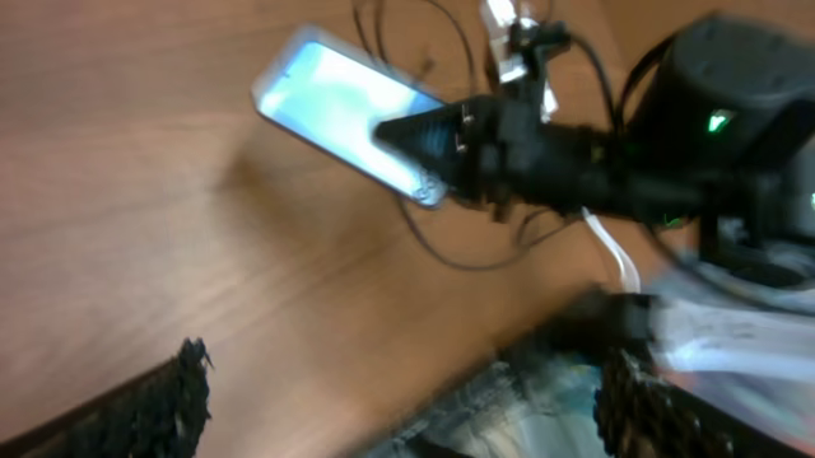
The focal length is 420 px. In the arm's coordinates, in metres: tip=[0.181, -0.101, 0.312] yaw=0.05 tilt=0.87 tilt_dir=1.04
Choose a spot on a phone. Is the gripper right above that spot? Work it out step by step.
Phone: pixel (324, 94)
Going straight down, the gripper lands at: (202, 339)
Error right in the picture: about 0.040 m
Error up in the picture: about 0.175 m
Picture right, in the arm's axes = (cos(yaw), sin(yaw)) = (cos(0.05), sin(0.05)) = (0.999, 0.050)
Picture up, in the arm's axes = (-sin(yaw), cos(yaw)) = (-0.050, 0.999)
Move = error right * picture right + error up * picture up = 0.040 * (0.999, 0.050) + 0.175 * (-0.050, 0.999) = (0.031, 0.177) m
Target = tip + move = (0.181, -0.101) + (0.031, 0.177) = (0.212, 0.076) m
Length of the move = sqrt(0.031^2 + 0.177^2) = 0.180 m
Lined up (within 0.02 m)? 0.180 >= 0.02, so no
